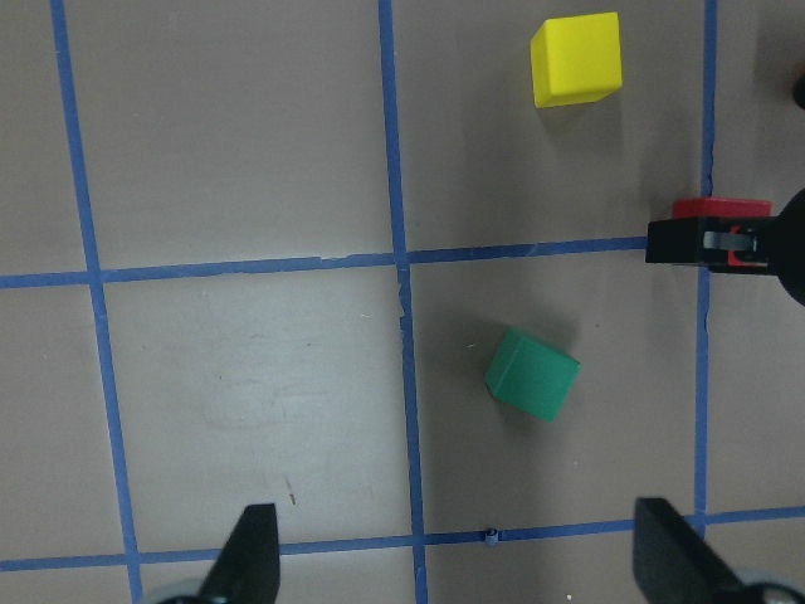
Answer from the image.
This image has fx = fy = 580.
Tool tip moves 0.1 m along its heading. Still short of the red block at pixel x=702, y=206 afterwards? True or false?
True
I'm aiming for the red block at pixel x=702, y=206: left or right from here?
Right
In the gripper's own frame, what's the up/down move from the current aim to the red block at pixel x=702, y=206? (in m)
0.097 m up
